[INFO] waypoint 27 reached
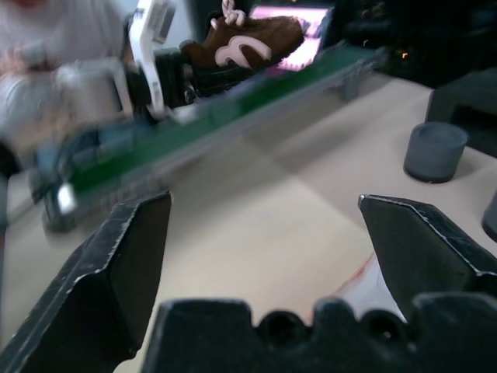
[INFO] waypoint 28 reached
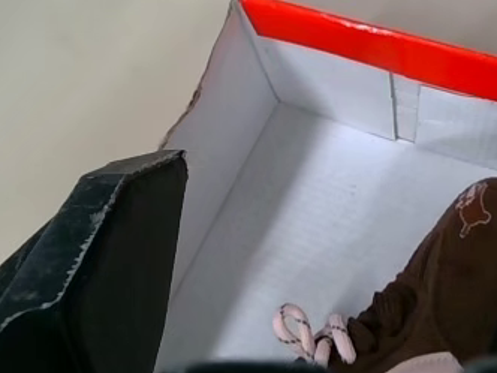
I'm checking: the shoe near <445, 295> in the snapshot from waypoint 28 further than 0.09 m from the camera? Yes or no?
Yes

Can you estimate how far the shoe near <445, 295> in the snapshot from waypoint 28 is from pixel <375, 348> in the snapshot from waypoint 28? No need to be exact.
I get 0.04 m.

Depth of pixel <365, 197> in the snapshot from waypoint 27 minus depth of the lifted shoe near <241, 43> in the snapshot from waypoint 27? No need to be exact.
Estimated -0.22 m.

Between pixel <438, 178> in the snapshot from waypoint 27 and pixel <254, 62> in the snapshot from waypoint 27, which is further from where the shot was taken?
Probably pixel <438, 178> in the snapshot from waypoint 27.

